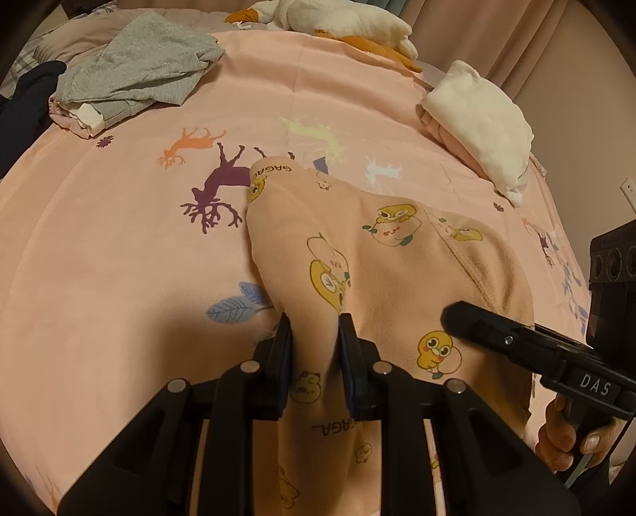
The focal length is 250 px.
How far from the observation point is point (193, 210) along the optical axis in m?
0.169

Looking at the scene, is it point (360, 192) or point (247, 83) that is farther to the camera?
point (247, 83)

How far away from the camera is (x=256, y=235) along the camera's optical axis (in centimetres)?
13.7

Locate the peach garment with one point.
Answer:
(381, 254)

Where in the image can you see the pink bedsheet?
(119, 258)

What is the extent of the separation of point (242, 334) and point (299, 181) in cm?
10.5

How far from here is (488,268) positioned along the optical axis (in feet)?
0.391

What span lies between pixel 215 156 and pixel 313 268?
0.562 ft

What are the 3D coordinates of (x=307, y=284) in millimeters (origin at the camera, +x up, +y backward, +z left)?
(-11, -109, 5)

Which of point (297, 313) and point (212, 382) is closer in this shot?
point (212, 382)

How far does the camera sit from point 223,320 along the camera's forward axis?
135 millimetres

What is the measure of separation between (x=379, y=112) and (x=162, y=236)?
406mm

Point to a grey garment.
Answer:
(134, 71)

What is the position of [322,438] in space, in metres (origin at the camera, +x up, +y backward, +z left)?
(-0.076, -0.084, -0.001)

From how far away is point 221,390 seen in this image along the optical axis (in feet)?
0.211

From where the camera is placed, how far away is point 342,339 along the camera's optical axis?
0.318 feet

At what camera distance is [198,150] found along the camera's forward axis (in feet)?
0.678

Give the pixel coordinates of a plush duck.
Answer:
(338,20)

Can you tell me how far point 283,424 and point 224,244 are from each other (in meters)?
0.122

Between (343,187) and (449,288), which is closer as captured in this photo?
(449,288)

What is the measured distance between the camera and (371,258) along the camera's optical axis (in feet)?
0.497
